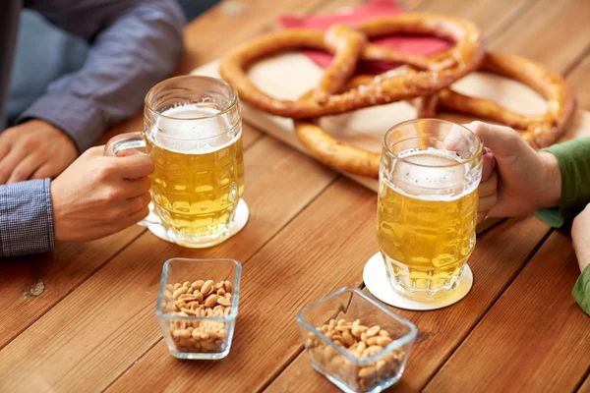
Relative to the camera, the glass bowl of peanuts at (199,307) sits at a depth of thirty-six inches.
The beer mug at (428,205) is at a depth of thirty-five inches.
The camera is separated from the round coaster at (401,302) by thirty-eight inches.
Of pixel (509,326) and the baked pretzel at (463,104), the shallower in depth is pixel (509,326).
